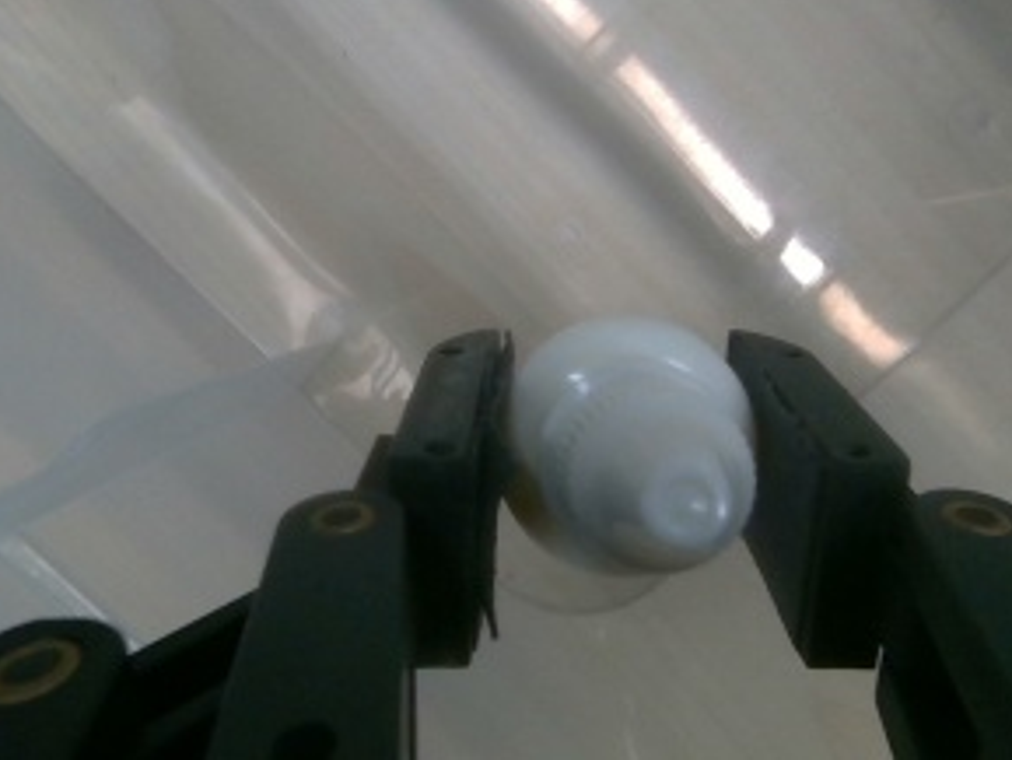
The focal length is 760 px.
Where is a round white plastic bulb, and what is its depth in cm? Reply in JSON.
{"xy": [632, 443], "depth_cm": 7.7}
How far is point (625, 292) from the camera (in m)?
0.173
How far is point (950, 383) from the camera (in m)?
0.175
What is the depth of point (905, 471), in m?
0.074
